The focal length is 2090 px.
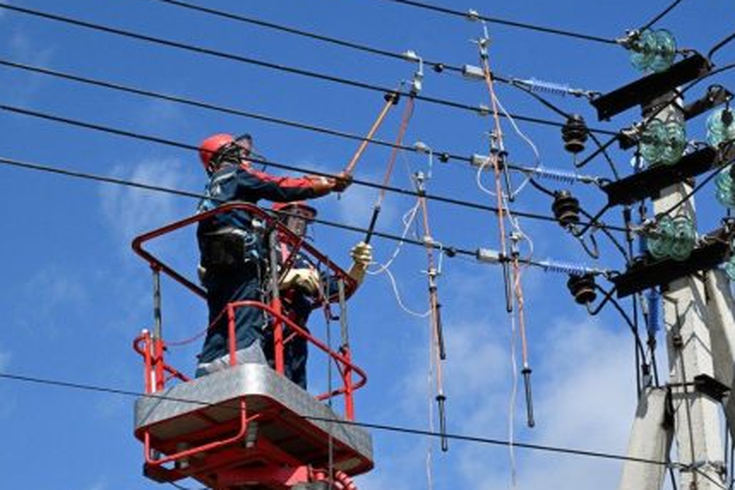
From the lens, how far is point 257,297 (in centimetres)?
1542

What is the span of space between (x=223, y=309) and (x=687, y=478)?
3.62 metres

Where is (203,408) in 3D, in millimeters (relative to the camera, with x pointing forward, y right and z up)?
(14444, -1137, -1131)

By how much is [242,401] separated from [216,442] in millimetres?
413

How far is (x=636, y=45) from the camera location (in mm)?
15704

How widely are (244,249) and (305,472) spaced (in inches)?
66.6

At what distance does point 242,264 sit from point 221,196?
0.54 meters

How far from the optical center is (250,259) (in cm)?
1538

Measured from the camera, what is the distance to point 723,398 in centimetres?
1456

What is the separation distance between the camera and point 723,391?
565 inches

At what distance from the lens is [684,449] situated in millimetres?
14090

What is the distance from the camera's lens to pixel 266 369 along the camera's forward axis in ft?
47.3

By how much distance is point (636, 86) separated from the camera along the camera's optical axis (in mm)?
15783

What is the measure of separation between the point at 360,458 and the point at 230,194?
218 centimetres

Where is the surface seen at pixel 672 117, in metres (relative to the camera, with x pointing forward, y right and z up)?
(15.57, 2.28, 0.95)

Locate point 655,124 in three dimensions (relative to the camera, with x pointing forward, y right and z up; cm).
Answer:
(1547, 214, 90)

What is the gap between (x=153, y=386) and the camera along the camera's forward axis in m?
14.9

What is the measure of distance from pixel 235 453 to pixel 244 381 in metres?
0.71
